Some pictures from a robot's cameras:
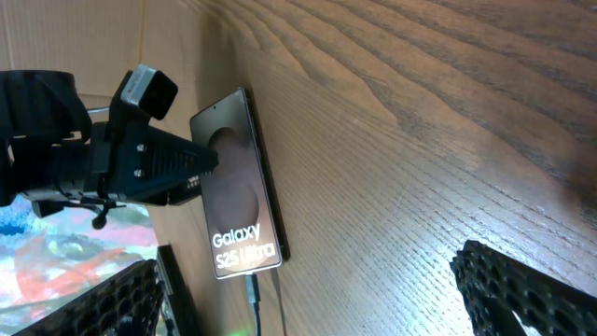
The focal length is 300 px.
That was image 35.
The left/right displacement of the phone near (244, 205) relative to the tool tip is 46 mm left.
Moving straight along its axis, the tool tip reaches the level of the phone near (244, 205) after 158 mm.
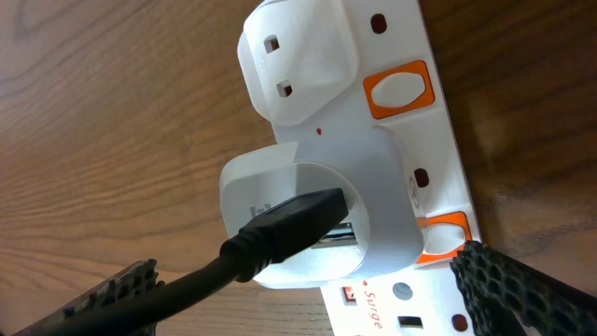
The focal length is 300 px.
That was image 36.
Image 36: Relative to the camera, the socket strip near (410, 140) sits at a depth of 104 mm.
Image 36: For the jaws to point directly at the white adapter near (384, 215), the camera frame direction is up.
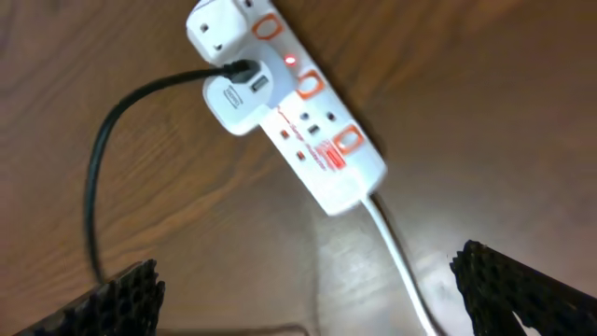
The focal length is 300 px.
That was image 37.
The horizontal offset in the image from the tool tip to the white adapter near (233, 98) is 46 mm left.
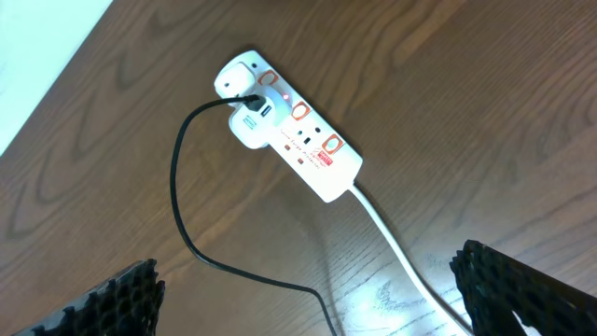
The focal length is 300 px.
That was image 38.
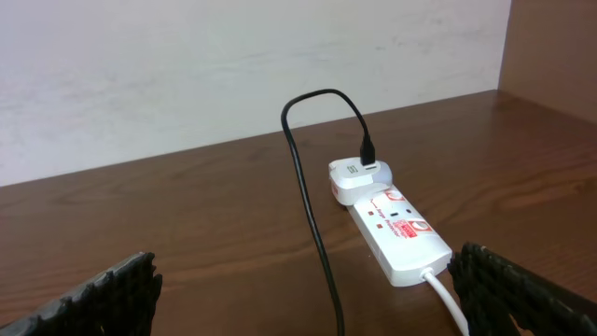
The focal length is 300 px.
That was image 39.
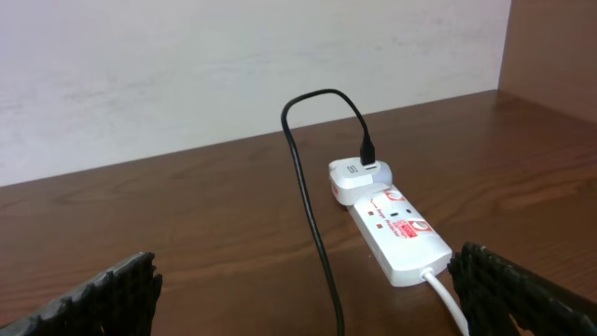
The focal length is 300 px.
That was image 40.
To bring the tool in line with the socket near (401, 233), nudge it right.
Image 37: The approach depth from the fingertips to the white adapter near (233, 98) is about 146 mm.
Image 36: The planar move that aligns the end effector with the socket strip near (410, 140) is 39 mm right and 36 mm up.
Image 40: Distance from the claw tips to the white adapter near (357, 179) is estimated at 256 mm.
